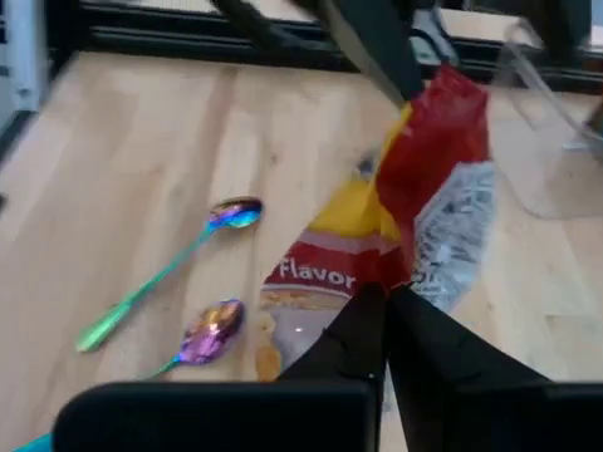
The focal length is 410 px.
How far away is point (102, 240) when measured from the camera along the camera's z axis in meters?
0.339

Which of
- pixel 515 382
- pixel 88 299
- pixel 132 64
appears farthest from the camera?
pixel 132 64

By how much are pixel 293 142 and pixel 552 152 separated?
278mm

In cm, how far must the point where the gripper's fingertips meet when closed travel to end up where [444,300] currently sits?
2.3

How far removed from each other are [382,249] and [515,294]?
0.260 metres

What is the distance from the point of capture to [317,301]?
11.6cm

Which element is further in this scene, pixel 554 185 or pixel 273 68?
pixel 273 68

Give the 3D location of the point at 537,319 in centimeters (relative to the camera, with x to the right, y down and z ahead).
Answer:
(18.6, 7.4, 30.2)

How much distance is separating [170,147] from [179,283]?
0.488ft

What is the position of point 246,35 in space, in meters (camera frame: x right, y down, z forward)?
(-0.061, -0.218, 0.472)

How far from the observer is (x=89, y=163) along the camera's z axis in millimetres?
387

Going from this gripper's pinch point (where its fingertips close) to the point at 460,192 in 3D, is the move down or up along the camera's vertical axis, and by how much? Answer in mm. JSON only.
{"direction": "up", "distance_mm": 29}

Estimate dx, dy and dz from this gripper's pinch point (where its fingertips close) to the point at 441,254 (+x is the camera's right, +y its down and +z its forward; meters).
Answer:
(0.019, -0.011, 0.008)

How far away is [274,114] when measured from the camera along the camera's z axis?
1.426 ft

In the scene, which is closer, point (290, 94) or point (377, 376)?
point (377, 376)

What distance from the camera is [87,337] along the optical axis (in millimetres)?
289

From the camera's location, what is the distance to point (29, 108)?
0.426 m

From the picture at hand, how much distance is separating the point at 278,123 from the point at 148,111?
5.20 inches

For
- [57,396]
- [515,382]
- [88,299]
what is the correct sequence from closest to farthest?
[515,382] → [57,396] → [88,299]

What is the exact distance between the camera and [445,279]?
117mm

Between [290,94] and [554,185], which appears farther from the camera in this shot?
[290,94]

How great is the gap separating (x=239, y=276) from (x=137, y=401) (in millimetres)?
289

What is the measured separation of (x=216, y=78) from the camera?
46.8 cm

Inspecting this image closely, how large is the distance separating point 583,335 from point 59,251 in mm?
413

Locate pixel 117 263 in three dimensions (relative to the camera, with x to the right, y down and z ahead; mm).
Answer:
(-140, 29, 327)

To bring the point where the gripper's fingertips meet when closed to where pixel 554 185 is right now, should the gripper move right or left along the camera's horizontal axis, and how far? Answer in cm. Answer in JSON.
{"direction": "right", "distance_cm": 23.4}

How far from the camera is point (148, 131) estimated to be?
0.414m
